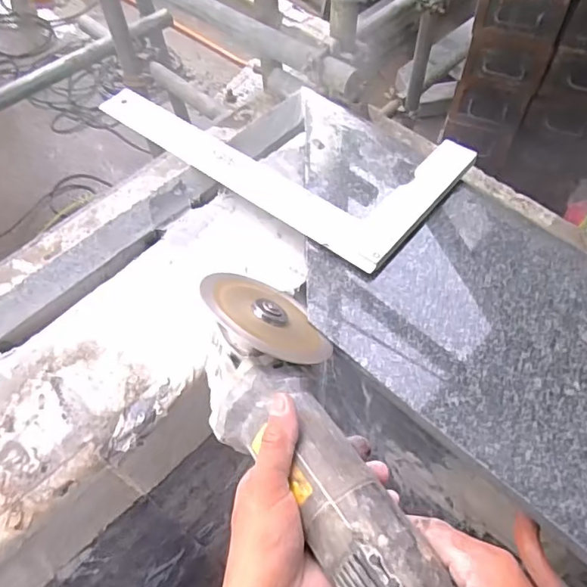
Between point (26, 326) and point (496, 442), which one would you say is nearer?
point (496, 442)

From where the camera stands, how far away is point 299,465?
12.69 inches

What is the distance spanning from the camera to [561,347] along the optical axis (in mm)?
401

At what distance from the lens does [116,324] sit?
453 millimetres

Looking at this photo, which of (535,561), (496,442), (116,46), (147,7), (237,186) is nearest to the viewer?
(496,442)

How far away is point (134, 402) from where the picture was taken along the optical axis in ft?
1.355

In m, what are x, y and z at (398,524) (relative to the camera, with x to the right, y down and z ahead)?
(0.058, 0.128, 0.294)

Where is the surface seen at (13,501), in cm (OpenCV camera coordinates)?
(-19.8, 14.7, 37.8)

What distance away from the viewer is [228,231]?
1.641 ft

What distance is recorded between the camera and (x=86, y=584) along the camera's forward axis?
52.4 cm

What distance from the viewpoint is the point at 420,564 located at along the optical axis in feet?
0.913

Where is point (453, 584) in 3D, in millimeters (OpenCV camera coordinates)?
(83, 152, 278)

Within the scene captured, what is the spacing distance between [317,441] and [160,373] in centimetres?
15.7

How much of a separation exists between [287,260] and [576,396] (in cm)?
25.2

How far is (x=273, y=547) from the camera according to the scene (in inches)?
11.42

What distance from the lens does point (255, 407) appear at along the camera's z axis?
35.5cm

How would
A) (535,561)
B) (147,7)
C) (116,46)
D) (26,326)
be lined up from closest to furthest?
(535,561) < (26,326) < (116,46) < (147,7)

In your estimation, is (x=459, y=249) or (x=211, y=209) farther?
(x=211, y=209)

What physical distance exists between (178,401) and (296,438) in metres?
0.130

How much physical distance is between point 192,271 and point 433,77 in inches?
83.41

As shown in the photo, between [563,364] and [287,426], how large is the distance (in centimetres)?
21.7

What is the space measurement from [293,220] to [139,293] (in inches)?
5.91

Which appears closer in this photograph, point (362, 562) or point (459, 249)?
point (362, 562)
